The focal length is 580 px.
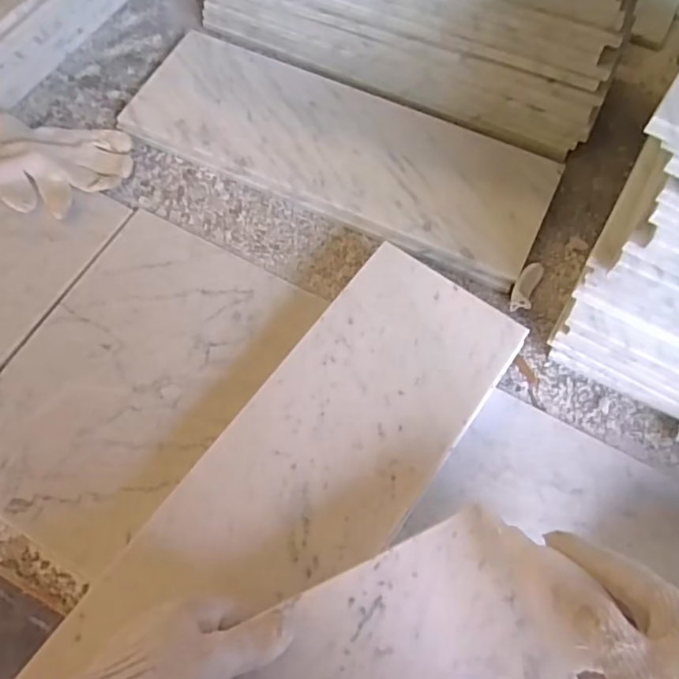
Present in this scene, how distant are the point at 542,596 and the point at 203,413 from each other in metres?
0.31

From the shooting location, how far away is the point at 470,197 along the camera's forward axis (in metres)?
0.59

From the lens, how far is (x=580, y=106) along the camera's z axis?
1.869 feet

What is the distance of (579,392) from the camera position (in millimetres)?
525

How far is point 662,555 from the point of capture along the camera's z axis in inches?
18.01

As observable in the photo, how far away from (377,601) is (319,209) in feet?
1.23

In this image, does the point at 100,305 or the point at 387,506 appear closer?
the point at 387,506

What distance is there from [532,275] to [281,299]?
246mm

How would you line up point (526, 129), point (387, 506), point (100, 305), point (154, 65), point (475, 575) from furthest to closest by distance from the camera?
point (154, 65), point (526, 129), point (100, 305), point (387, 506), point (475, 575)

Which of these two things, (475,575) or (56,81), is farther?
(56,81)

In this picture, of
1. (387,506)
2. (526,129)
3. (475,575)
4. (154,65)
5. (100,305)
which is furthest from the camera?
(154,65)

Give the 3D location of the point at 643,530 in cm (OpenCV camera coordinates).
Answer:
(24.7, 15.5, 46.7)

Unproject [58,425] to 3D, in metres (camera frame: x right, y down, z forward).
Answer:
(-0.246, 0.076, 0.504)

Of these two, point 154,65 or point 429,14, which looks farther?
point 154,65

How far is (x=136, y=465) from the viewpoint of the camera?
493 millimetres

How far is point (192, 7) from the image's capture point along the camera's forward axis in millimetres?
720

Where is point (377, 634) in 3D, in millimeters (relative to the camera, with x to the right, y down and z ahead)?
(25, 189, 370)

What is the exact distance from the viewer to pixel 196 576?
416 mm

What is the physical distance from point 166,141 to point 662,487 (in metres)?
0.58

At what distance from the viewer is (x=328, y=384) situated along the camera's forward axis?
18.77 inches

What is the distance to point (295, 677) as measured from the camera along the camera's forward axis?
1.199 ft

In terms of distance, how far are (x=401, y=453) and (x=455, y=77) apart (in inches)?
15.84

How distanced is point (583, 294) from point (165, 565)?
369 mm
